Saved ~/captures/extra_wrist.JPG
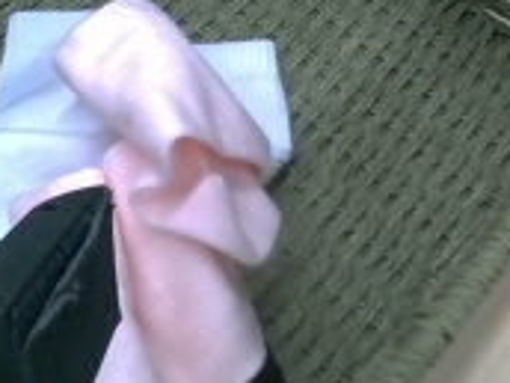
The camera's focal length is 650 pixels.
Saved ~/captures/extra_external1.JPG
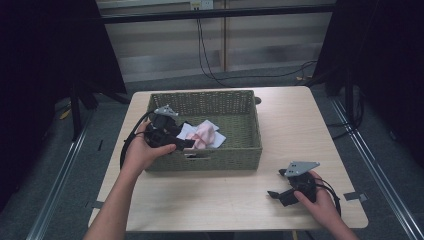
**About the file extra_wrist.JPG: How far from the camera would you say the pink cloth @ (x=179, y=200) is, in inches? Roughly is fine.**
7 in.

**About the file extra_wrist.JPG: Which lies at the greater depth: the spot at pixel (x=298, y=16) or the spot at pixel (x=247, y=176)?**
The spot at pixel (x=298, y=16).

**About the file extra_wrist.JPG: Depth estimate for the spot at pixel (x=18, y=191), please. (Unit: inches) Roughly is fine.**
9 in.

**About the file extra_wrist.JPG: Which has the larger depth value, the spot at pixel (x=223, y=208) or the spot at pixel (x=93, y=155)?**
The spot at pixel (x=93, y=155).

